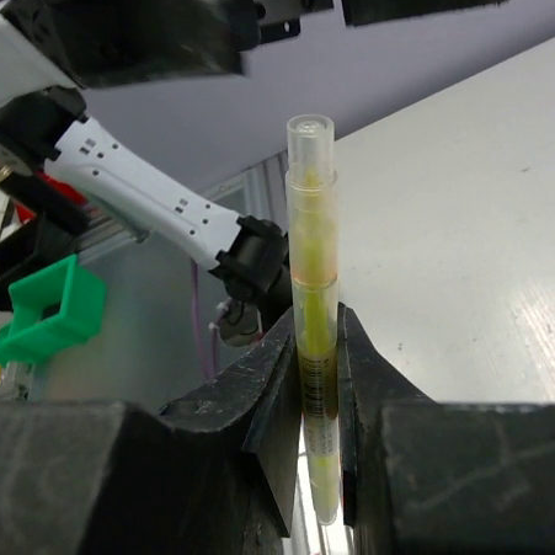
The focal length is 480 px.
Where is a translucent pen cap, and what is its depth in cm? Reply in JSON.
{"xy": [310, 133], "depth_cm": 8.3}
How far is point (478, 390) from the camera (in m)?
0.498
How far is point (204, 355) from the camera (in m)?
0.658
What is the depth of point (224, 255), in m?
0.524
